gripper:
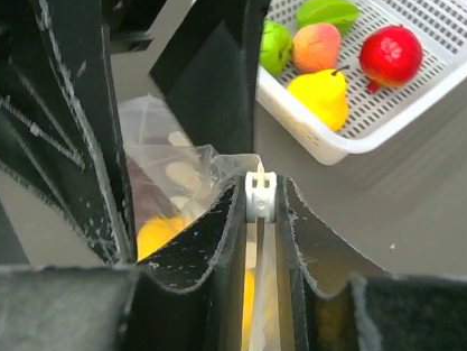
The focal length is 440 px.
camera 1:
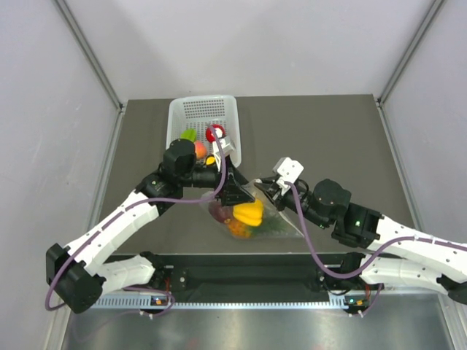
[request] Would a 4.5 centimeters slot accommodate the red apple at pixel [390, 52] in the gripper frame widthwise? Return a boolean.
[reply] False
